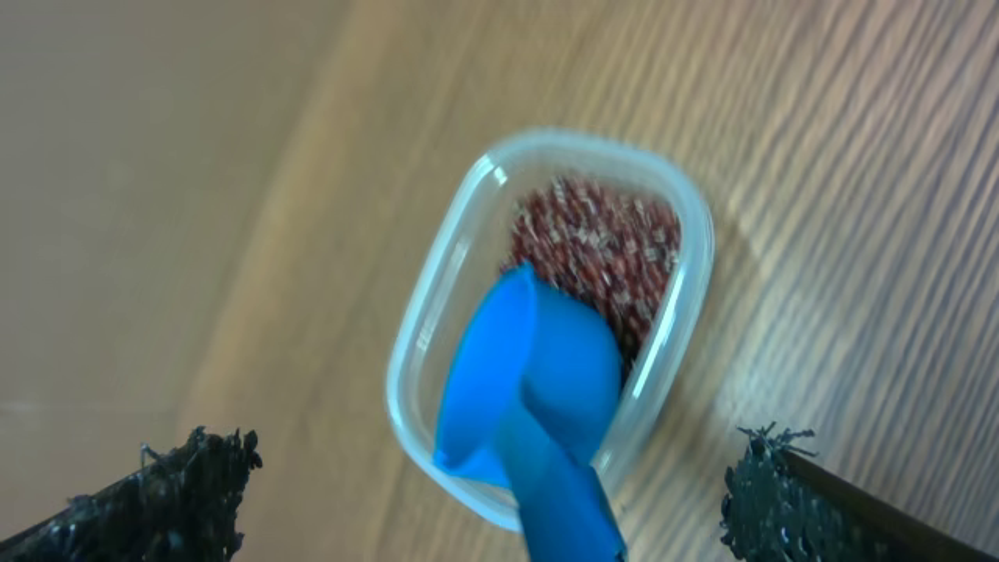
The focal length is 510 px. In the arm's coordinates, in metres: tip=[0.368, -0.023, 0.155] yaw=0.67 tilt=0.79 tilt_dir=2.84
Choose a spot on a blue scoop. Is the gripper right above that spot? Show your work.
Blue scoop: at (528, 405)
Going straight down, the gripper lands at: (636, 426)
Error right in the image ≈ -0.026 m
Error up in the image ≈ 0.008 m
Image right, in the arm's axes = (cos(yaw), sin(yaw)) = (cos(0.67), sin(0.67)) = (0.784, 0.621)
Image up, in the arm's axes = (-sin(yaw), cos(yaw)) = (-0.621, 0.784)
Move = error right · image right + error up · image up = -0.026 · (0.784, 0.621) + 0.008 · (-0.621, 0.784) = (-0.025, -0.010) m
Target = tip + move = (0.368, -0.023) + (-0.025, -0.010) = (0.343, -0.033) m
Distance to move = √((-0.025)² + (-0.010)²) = 0.027 m
Lined up (within 0.02 m)? 0.027 ≥ 0.02, so no
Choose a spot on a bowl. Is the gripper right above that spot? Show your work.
Bowl: at (542, 153)
Going straight down, the gripper lands at: (636, 426)
Error right in the image ≈ -0.038 m
Error up in the image ≈ 0.115 m
Image right, in the arm's axes = (cos(yaw), sin(yaw)) = (cos(0.67), sin(0.67)) = (0.784, 0.621)
Image up, in the arm's axes = (-sin(yaw), cos(yaw)) = (-0.621, 0.784)
Move = error right · image right + error up · image up = -0.038 · (0.784, 0.621) + 0.115 · (-0.621, 0.784) = (-0.101, 0.067) m
Target = tip + move = (0.368, -0.023) + (-0.101, 0.067) = (0.267, 0.044) m
Distance to move = √((-0.101)² + 0.067²) = 0.121 m
Lined up (within 0.02 m)? 0.121 ≥ 0.02, so no
